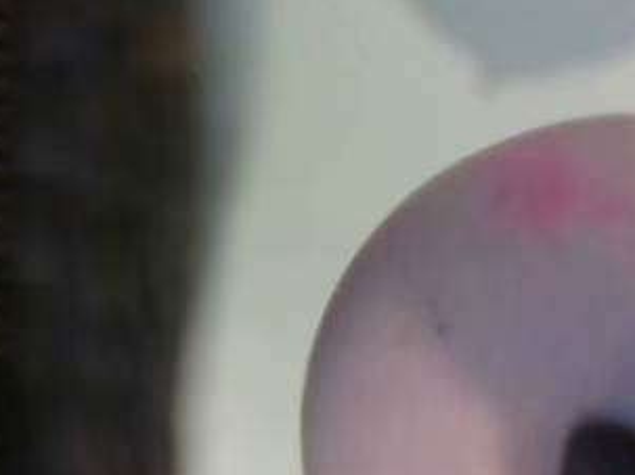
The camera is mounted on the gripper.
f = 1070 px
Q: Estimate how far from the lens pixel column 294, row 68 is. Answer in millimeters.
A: 226 mm or so.
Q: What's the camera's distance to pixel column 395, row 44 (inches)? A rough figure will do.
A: Somewhere near 9 in.
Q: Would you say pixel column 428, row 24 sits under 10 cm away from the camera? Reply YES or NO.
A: NO.
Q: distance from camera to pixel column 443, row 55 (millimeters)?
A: Looks like 227 mm.
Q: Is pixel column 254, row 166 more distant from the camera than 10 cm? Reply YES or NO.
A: YES.
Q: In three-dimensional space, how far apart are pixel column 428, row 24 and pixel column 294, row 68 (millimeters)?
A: Around 29 mm.
